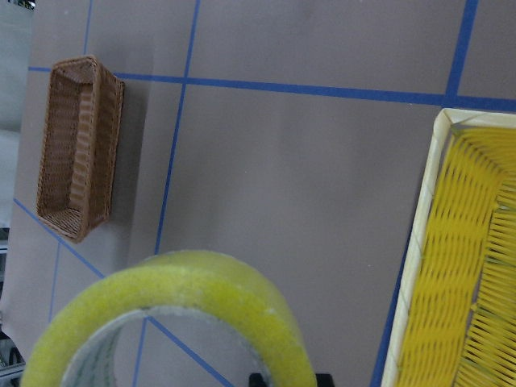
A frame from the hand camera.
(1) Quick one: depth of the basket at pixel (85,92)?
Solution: Roughly 75.9 centimetres
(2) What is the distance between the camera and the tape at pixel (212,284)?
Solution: Roughly 10.8 centimetres
